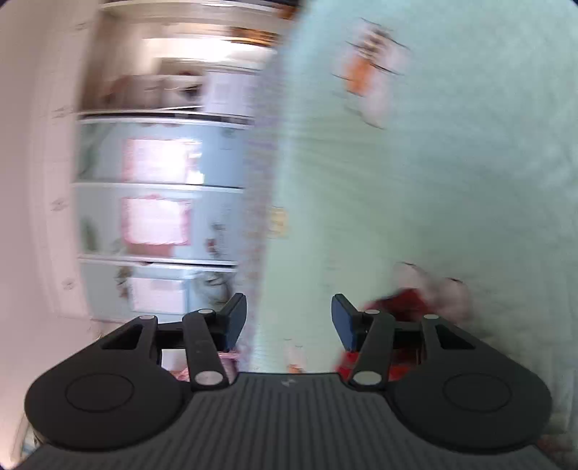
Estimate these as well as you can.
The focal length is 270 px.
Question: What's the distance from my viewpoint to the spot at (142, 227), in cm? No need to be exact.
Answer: 201 cm

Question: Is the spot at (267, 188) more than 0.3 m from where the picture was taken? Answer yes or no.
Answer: Yes

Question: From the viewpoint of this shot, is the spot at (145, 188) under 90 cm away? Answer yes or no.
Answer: No

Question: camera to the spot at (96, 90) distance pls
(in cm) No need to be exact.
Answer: 161 cm

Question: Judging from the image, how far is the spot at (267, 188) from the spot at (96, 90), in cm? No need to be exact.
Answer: 217 cm

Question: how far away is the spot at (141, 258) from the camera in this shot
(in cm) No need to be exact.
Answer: 209 cm

